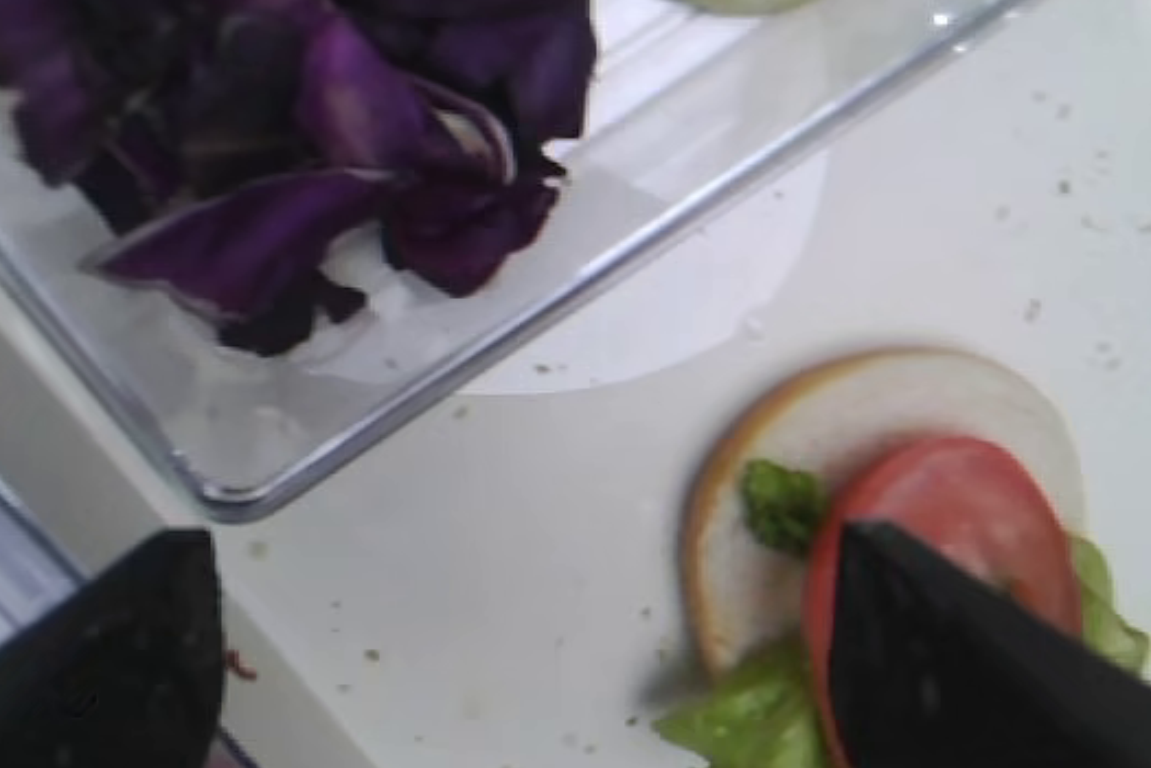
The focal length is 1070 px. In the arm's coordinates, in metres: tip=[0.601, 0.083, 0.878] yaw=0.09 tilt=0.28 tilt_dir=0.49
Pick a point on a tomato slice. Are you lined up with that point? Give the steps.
Tomato slice: pixel (954, 492)
Going straight down, the gripper lands at: (417, 405)
Gap right in the image ≈ 0.102 m
Gap up in the image ≈ -0.021 m
Image right, in the arm's axes = (cos(yaw), sin(yaw)) = (cos(0.09), sin(0.09)) = (0.996, 0.090)
Image up, in the arm's axes = (-sin(yaw), cos(yaw)) = (-0.090, 0.996)
Move = gap right · image right + gap up · image up = 0.102 · (0.996, 0.090) + (-0.021) · (-0.090, 0.996) = (0.103, -0.012) m
New position = tip + move = (0.601, 0.083) + (0.103, -0.012) = (0.704, 0.071) m
Length of the move = √(0.103² + (-0.012)²) = 0.104 m
Lined up (within 0.02 m)? 0.104 ≥ 0.02, so no
